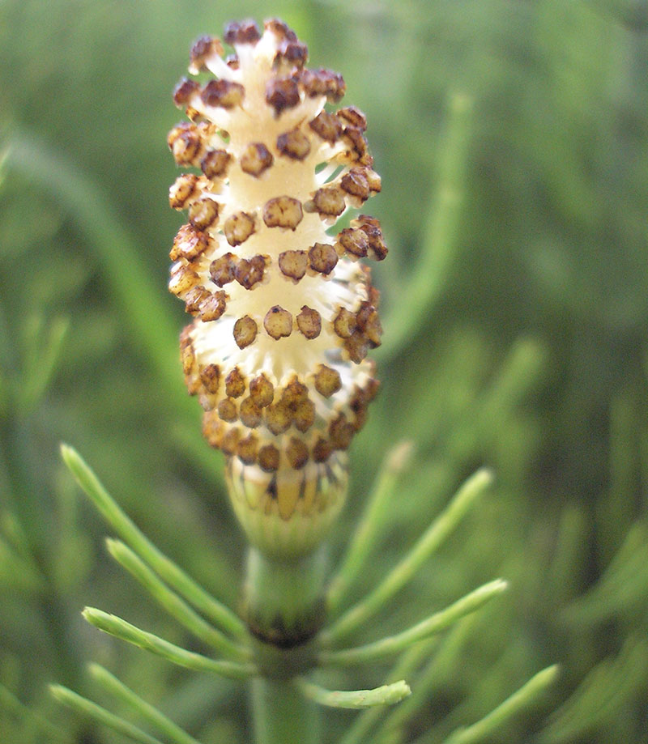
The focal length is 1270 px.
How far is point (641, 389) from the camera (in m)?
0.091
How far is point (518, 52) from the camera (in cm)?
10.1
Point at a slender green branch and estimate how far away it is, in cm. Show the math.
Pixel: (434, 231)
Edges: (393, 355), (468, 98)
Size in pixels = sqrt((468 - 393)**2 + (355 - 98)**2) = 268 px
True size ~ 1.6 cm
Distance from the camera = focal length * true size / size in pixels = 1270 * 1.6 / 268 = 7.6 cm
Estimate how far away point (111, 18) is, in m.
0.099
